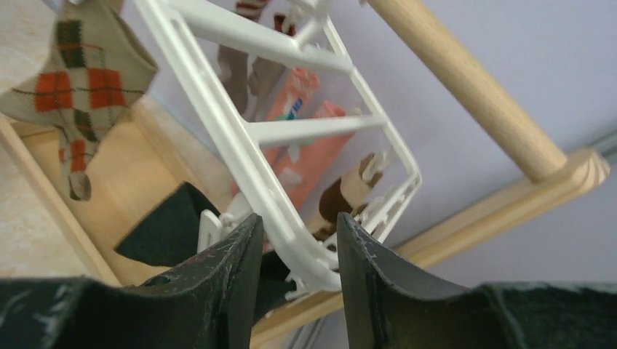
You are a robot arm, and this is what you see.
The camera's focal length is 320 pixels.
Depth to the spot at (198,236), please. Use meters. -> It's about 0.200 meters away.
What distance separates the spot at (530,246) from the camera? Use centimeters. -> That's 44.8 centimeters.
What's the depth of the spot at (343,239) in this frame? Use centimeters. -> The depth is 11.9 centimeters.
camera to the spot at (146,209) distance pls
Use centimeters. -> Roughly 61.0 centimeters from the viewpoint.
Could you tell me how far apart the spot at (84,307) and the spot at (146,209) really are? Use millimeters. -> Looks like 650 millimeters.
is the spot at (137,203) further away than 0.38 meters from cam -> Yes.
